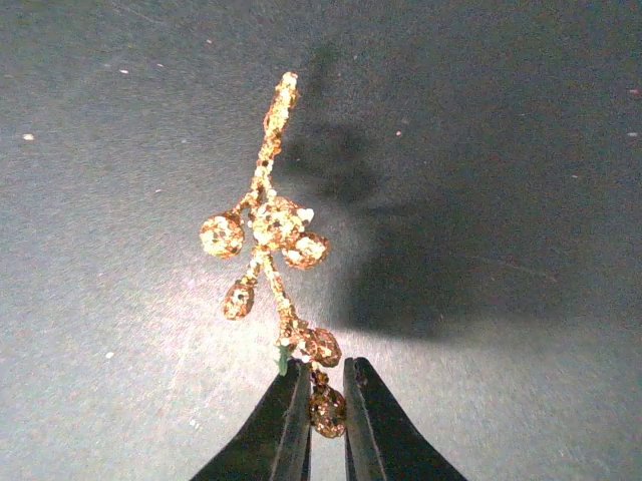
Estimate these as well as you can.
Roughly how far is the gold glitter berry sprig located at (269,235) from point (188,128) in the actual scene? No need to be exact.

~40 mm

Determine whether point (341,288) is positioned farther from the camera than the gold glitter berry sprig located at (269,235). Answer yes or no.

yes

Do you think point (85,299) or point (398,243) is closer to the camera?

point (398,243)

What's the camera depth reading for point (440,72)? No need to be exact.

~86 mm

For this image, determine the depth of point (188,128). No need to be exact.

~101 mm

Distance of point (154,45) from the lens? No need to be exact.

~96 mm

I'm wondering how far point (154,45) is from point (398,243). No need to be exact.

~78 mm

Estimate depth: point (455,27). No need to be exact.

~83 mm

